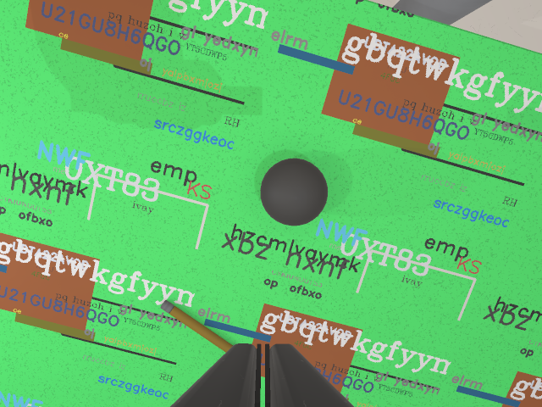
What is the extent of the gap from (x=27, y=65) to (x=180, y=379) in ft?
1.255

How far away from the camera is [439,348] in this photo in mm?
451

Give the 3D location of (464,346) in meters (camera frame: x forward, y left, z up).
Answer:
(0.450, -0.225, -0.166)

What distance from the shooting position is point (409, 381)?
18.07 inches

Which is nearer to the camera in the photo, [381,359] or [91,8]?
[91,8]

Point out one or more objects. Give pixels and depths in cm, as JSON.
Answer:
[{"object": "pen", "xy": [196, 326], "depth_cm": 43.7}, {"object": "ball", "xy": [294, 192], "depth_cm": 35.0}]

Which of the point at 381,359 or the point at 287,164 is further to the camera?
the point at 381,359

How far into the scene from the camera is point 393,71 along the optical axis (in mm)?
392

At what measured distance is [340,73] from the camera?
0.393 meters

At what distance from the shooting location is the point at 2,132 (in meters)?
0.408

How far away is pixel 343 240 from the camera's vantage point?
42.7 centimetres

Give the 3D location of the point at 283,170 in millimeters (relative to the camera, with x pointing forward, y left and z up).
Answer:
(358, -11, 30)

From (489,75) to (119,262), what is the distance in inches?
17.29

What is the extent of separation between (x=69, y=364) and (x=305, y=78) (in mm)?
424

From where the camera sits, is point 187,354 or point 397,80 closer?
point 397,80

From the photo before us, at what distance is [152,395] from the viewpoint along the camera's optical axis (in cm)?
46.6

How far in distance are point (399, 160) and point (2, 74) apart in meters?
0.419

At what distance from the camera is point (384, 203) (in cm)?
41.8
